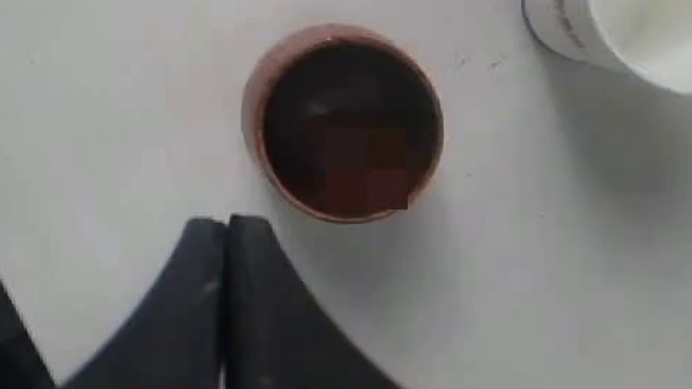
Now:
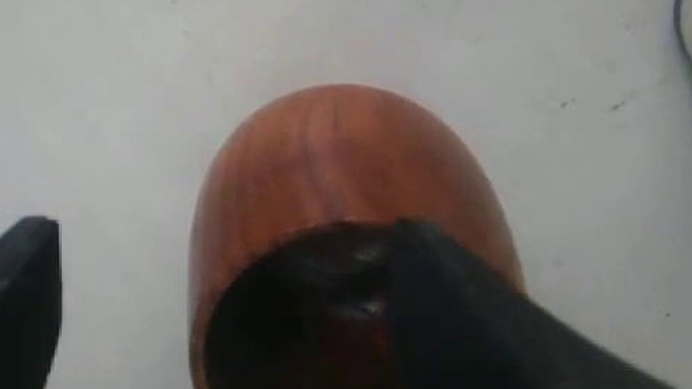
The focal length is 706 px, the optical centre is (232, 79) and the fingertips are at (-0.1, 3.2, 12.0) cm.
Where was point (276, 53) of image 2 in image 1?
[289, 19]
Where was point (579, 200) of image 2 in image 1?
[477, 128]
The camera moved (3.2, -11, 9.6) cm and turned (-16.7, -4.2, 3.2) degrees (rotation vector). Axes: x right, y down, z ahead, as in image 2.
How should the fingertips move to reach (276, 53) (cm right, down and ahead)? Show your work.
Same point in image 1: (289, 19)
Lens distortion: small
Corrected for the turn = (289, 19) rotated by (16.7, 4.2, -3.2) degrees = (338, -206)
Disparity in y = -206 - 53 = -259 px
Pixels from centre = -206 - 79 = -285 px
Depth = (focal length × move down - pixels from centre × move ahead) / disparity = (706 × (-11) - (-285) × 9.6) / (-259) = (-7766 - (-2736)) / (-259) = -5030 / (-259) = 19.4 cm
Right of the camera = (x - centre x) × depth / focal length = (276 - 232) × 19.4 / 706 = 1.2 cm
Down from the camera = (y - centre y) × depth / focal length = (53 - 79) × 19.4 / 706 = -0.7 cm
From the fingertips = (right, down, depth) - fingertips = (1.2, -0.7, 19.4) - (-0.1, 3.2, 12.0) = (1.3, -3.9, 7.4) cm
Between the fingers? no
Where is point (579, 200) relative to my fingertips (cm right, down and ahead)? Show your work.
Same point in image 1: (477, 128)
Lens distortion: small
Corrected for the turn = (477, 128) rotated by (16.7, 4.2, -3.2) degrees = (541, -98)
Disparity in y = -98 - 200 = -298 px
Pixels from centre = -98 - 79 = -177 px
Depth = (focal length × move down - pixels from centre × move ahead) / disparity = (706 × (-11) - (-177) × 9.6) / (-298) = (-7766 - (-1699.2)) / (-298) = -6066.8 / (-298) = 20.4 cm
Right of the camera = (x - centre x) × depth / focal length = (579 - 232) × 20.4 / 706 = 10.0 cm
Down from the camera = (y - centre y) × depth / focal length = (200 - 79) × 20.4 / 706 = 3.5 cm
From the fingertips = (right, down, depth) - fingertips = (10.0, 3.5, 20.4) - (-0.1, 3.2, 12.0) = (10.1, 0.3, 8.4) cm
Between the fingers? no
